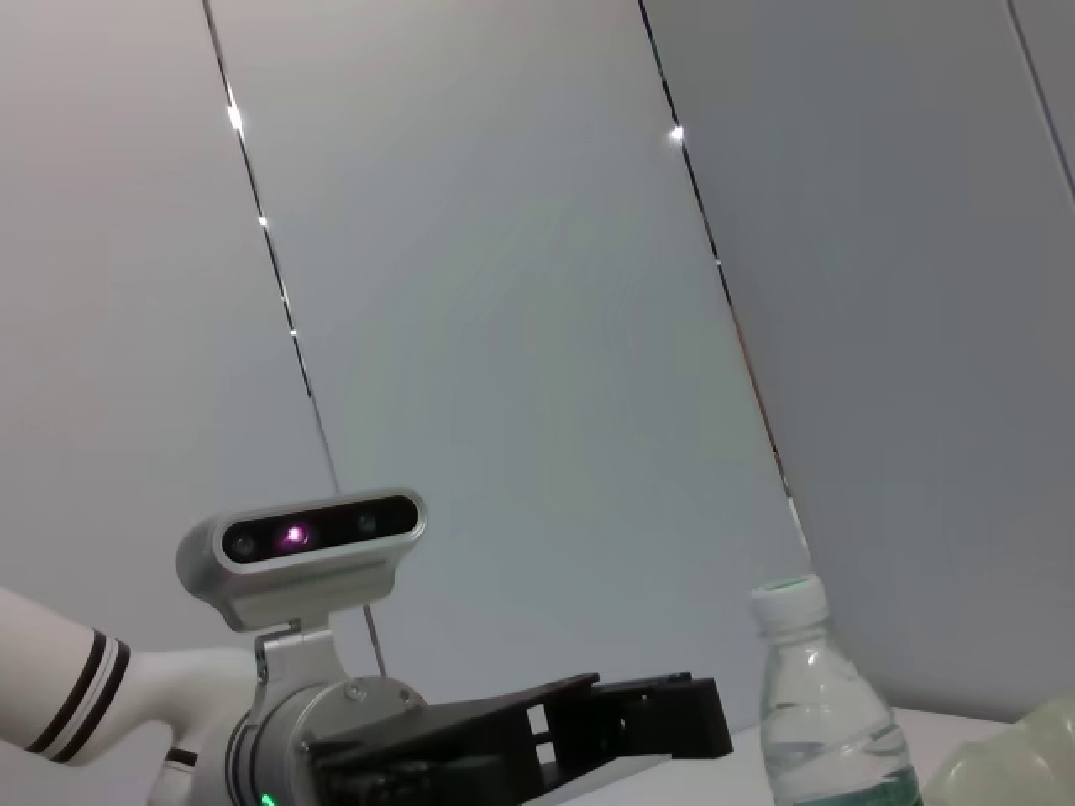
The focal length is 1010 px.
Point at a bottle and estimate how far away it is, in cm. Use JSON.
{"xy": [833, 746], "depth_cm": 41.6}
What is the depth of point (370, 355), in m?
0.87
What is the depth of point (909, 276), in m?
0.74
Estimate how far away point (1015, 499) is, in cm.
69.7
